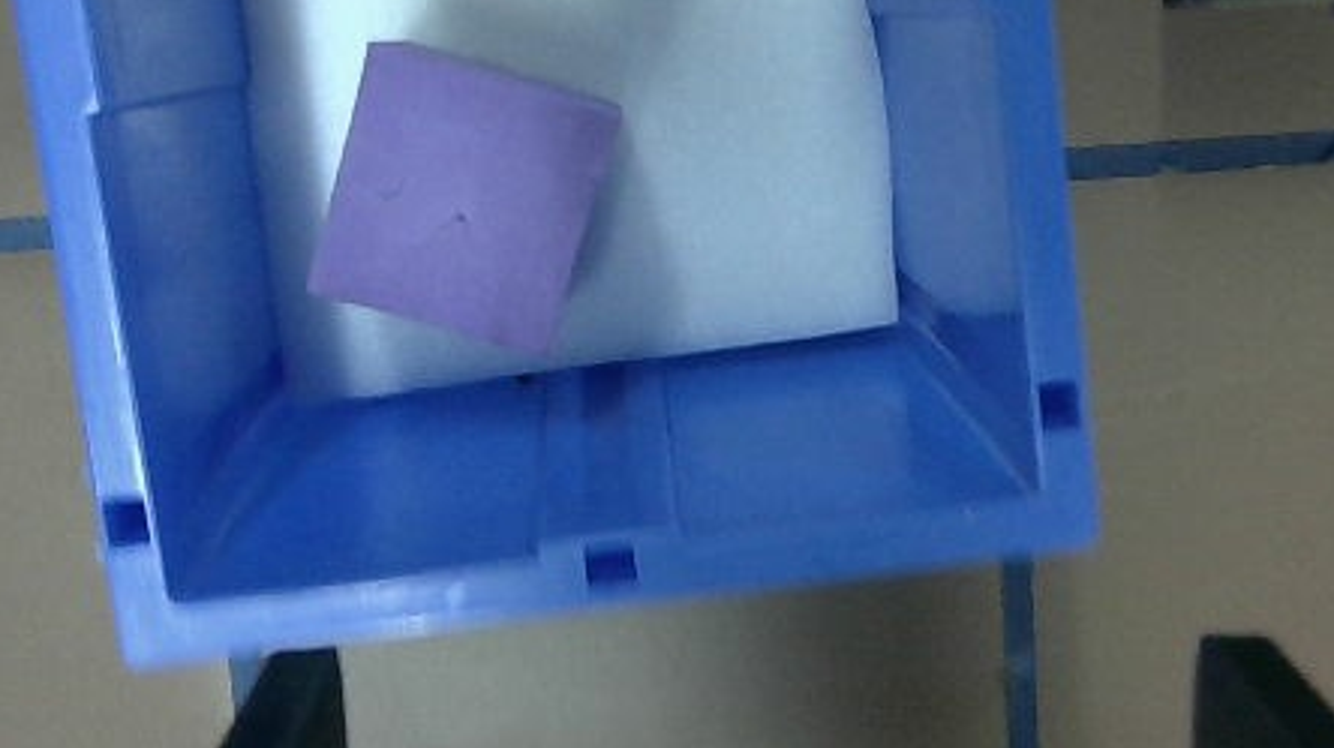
Report the depth value at the purple block @ [473, 169]. I need it in centimeters. No need to be exact. Leave out the unit.
27
Planning a pinch grasp: is the purple block @ [473, 169] narrower than the 9 cm finger gap? Reply YES or NO.
YES
